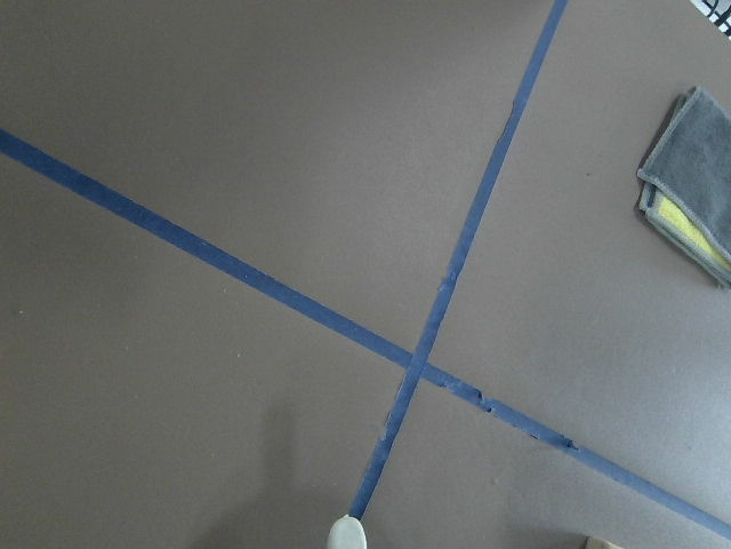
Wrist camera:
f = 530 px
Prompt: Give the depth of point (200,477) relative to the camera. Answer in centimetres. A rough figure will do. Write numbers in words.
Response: Twenty-seven centimetres

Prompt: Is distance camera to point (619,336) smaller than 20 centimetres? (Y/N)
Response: N

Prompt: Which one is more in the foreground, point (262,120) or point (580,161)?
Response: Point (262,120)

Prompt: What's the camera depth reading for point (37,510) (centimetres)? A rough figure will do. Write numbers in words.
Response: Twenty-four centimetres

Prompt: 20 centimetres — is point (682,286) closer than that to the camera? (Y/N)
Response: N

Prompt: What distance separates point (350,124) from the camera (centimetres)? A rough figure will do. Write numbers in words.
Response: Thirty-two centimetres

